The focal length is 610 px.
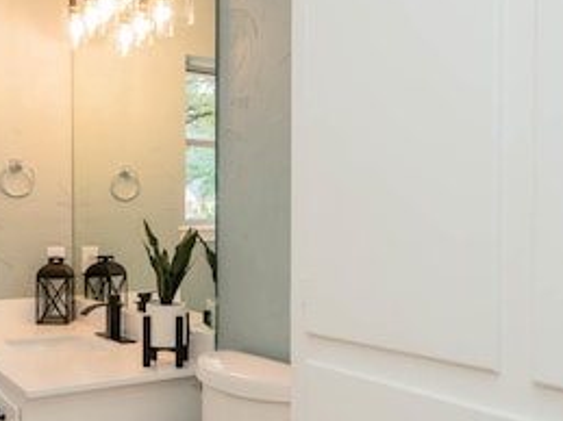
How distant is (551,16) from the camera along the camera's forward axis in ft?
2.43

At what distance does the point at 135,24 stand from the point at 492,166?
5.73ft

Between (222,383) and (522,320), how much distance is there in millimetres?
834

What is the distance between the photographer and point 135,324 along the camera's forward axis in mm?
2176

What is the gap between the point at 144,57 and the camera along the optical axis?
2189 mm

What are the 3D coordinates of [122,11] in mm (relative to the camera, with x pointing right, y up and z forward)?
(-612, 749, 2290)

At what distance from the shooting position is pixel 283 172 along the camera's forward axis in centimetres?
162

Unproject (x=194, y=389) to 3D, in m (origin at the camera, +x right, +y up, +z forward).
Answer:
(-0.27, -0.54, 1.78)

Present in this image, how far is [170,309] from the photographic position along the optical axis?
1.81 m

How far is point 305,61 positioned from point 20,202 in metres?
1.95

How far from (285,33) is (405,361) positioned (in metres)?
1.01

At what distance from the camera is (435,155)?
33.5 inches

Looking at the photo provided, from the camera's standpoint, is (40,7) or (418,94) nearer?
(418,94)

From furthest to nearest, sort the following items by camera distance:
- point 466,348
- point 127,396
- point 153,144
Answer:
point 153,144 → point 127,396 → point 466,348

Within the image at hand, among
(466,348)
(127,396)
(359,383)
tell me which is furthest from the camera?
(127,396)

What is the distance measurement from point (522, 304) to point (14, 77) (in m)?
2.46

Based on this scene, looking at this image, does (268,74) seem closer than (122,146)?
Yes

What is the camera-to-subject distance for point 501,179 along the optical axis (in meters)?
0.78

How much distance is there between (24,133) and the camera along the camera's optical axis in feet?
8.58

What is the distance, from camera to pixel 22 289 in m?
2.59

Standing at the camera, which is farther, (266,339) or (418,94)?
(266,339)

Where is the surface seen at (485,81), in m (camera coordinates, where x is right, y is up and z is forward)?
(0.25, 0.16, 0.80)

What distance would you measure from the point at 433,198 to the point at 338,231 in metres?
0.19
